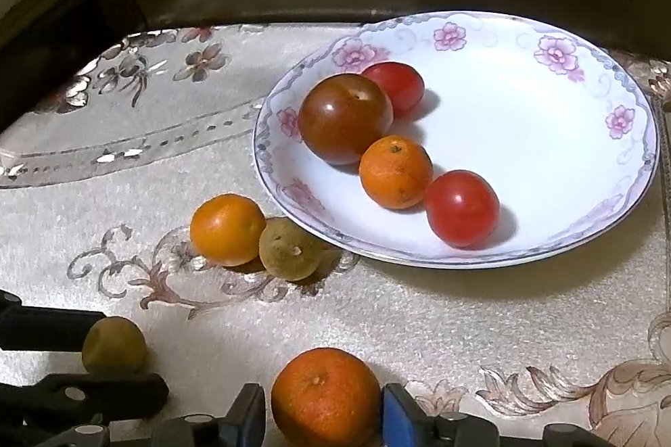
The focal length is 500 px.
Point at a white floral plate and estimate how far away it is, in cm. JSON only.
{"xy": [524, 105], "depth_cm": 22.8}
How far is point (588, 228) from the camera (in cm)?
15.3
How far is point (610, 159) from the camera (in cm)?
18.5
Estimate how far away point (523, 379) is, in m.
0.160
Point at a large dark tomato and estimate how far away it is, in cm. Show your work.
Pixel: (344, 117)
Edge pixels: (309, 149), (377, 85)
Apparent size = √((377 - 309)² + (149 - 85)²) = 93 px
Physical size ≈ 4.1 cm
Distance = focal length × physical size / apparent size = 500 × 4.1 / 93 = 22.0 cm
